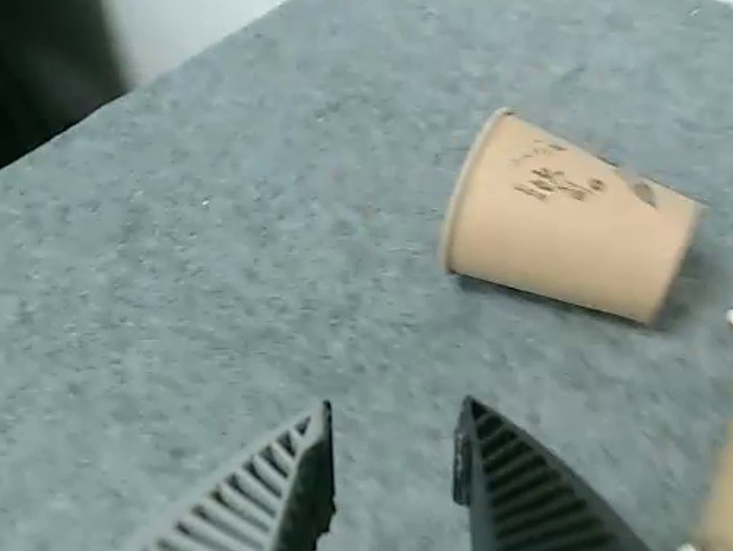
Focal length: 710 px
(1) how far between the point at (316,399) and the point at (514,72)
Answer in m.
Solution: 0.221 metres
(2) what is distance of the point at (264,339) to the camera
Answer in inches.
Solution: 11.9 inches
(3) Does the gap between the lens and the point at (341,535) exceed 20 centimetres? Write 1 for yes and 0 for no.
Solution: 1
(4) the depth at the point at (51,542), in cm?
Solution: 26.0 centimetres
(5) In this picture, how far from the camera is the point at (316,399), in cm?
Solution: 28.0 centimetres
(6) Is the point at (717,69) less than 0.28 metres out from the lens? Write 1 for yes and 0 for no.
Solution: 0
